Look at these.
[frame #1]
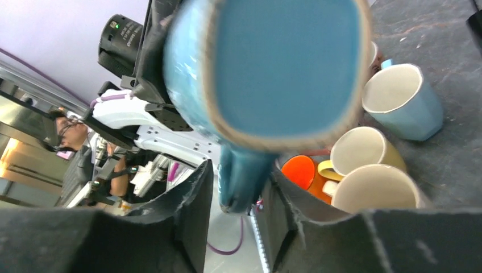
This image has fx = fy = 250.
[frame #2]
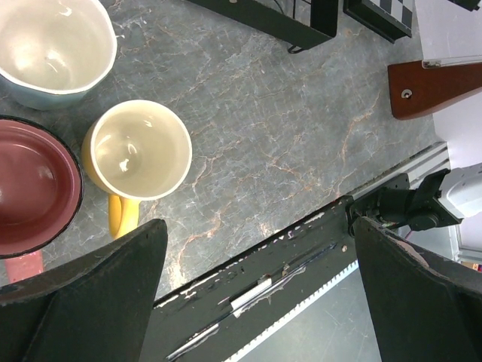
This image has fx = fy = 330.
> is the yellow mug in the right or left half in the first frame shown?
right
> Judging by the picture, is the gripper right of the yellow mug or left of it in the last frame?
right
